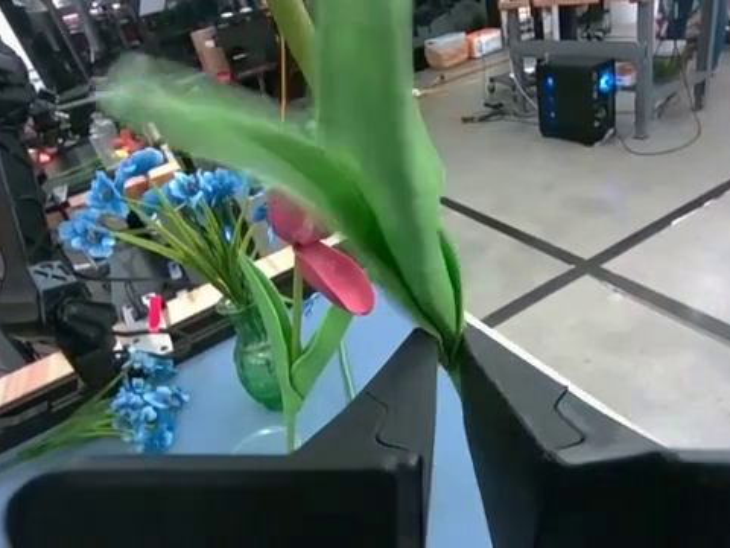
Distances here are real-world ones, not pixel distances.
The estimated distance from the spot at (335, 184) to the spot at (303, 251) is 0.12 m.
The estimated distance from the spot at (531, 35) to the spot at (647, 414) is 3.26 m.
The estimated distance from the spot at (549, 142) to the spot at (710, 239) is 1.60 m.
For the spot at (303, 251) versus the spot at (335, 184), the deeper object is the spot at (303, 251).
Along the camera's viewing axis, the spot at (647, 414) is 1.35 m out.
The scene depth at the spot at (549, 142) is 3.33 m.
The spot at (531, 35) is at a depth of 3.67 m.
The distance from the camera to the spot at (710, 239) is 1.94 m.
